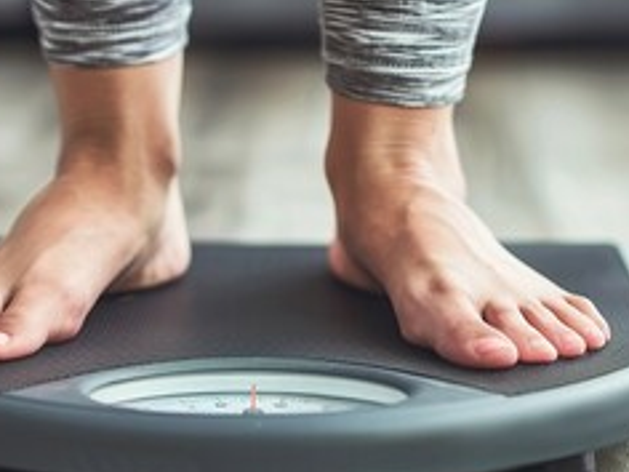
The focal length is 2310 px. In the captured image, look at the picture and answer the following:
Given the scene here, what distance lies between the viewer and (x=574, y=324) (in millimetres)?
1166

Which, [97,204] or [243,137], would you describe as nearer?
[97,204]

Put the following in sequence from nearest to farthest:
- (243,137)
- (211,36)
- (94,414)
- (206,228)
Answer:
1. (94,414)
2. (206,228)
3. (243,137)
4. (211,36)

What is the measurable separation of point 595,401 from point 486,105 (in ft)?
3.61

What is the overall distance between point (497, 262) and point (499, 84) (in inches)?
42.0

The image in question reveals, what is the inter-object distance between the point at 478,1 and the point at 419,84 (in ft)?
0.18

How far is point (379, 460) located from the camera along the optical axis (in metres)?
1.04

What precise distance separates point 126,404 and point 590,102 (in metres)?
1.15

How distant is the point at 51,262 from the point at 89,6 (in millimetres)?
151

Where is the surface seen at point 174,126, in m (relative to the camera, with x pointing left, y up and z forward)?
(0.08, 0.06, 1.32)

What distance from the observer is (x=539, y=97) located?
2.21m

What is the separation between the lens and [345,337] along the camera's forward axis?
1185 millimetres

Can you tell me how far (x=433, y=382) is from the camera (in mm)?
1100

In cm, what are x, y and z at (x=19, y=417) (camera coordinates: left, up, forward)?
(14, -8, 106)

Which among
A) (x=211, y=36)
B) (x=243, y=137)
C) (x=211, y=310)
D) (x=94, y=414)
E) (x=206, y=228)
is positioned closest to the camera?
(x=94, y=414)

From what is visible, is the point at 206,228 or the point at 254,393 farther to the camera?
the point at 206,228

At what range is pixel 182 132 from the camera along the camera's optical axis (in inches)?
80.8

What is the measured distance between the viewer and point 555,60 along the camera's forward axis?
2.38m

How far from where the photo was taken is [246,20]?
92.8 inches

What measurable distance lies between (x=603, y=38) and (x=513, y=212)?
67 cm

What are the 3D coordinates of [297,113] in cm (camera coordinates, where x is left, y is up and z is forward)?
(2, 11, 214)

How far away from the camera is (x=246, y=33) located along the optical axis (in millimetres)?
2391

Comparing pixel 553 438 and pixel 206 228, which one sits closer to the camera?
pixel 553 438
